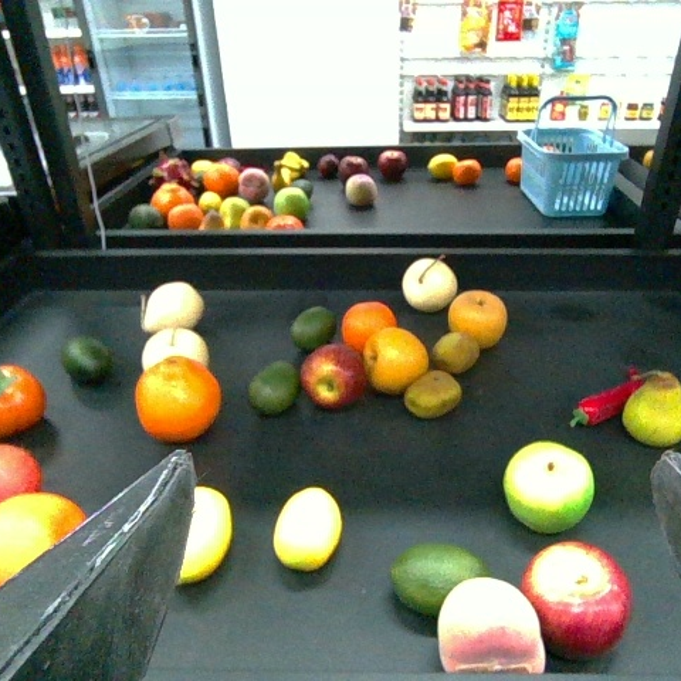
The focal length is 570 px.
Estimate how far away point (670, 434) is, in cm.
63.0
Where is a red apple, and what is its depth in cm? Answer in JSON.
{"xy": [576, 588], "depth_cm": 42.5}
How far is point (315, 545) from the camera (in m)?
0.495
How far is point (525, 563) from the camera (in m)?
0.521
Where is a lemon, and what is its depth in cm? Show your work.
Location: (210, 532)
Opposite edges: (201, 579), (217, 491)
Size in pixels = sqrt((217 - 201)**2 + (579 - 491)**2) = 89 px
Actual size ~ 7.8 cm
Distance from the camera = focal length * actual size / size in pixels = 570 * 7.8 / 89 = 50.0 cm
